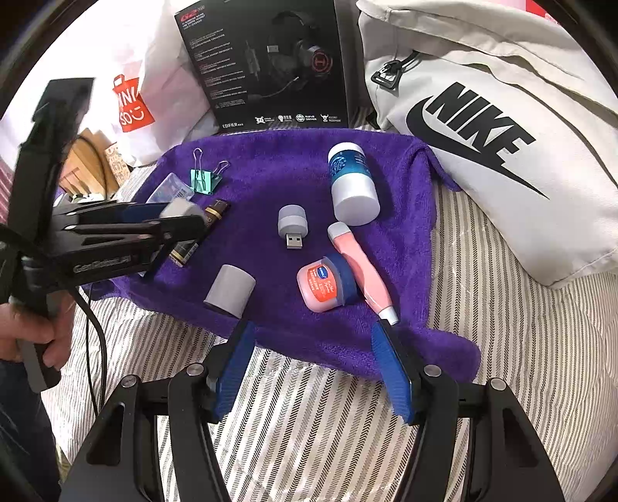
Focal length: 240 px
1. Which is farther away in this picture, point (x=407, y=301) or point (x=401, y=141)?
point (x=401, y=141)
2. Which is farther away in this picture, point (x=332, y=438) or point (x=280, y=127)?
point (x=280, y=127)
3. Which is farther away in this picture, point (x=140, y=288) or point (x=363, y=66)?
point (x=363, y=66)
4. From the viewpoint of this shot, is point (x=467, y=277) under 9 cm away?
no
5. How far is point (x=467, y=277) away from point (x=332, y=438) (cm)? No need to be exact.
15
